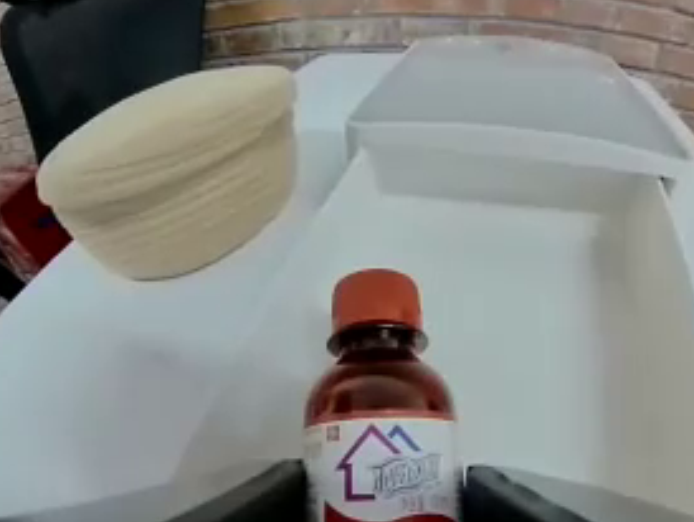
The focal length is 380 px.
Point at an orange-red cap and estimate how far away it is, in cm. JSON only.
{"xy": [368, 295], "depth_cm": 11.1}
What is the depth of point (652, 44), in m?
0.550
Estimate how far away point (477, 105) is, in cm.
22.1
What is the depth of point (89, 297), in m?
0.242
